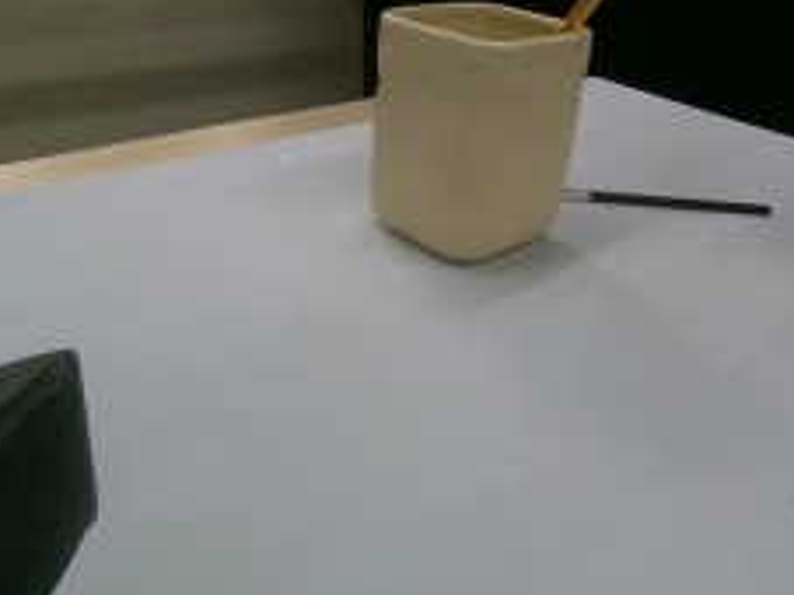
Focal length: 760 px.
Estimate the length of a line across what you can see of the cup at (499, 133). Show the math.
Physical size ~ 9.8 cm
Edge pixels: (374, 127), (573, 138)
Apparent size = sqrt((573 - 374)**2 + (138 - 127)**2) = 199 px
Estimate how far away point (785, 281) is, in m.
0.392
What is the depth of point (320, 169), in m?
0.477
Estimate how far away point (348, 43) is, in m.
1.848
